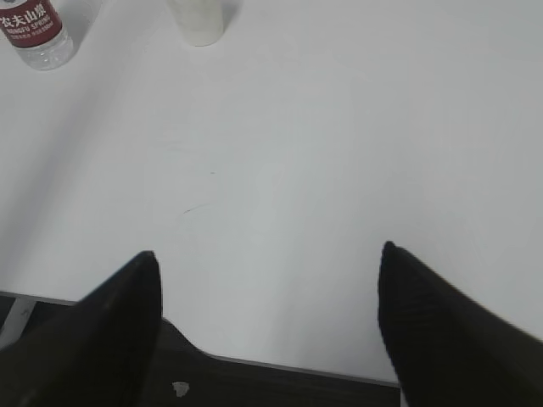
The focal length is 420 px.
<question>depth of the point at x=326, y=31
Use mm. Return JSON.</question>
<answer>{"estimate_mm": 517}</answer>
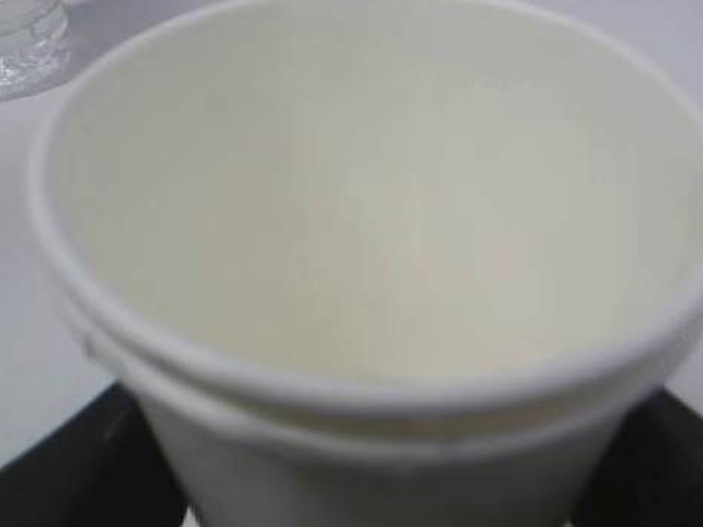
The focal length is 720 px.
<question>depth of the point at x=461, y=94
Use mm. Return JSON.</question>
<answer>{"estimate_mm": 111}</answer>
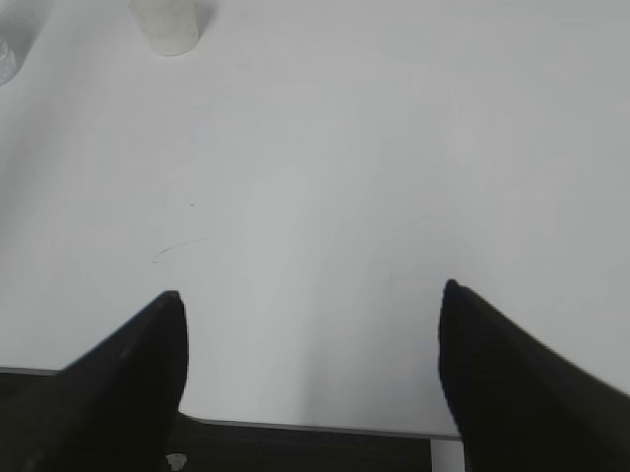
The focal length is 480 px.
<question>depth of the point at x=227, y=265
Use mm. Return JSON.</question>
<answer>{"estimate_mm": 370}</answer>
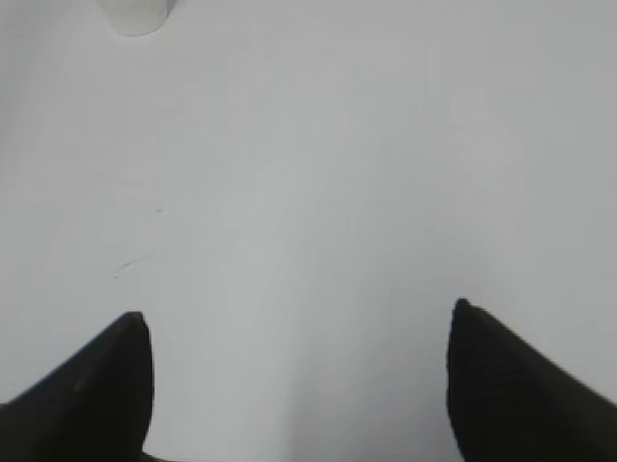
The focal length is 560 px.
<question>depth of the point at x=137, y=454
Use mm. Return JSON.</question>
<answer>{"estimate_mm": 110}</answer>
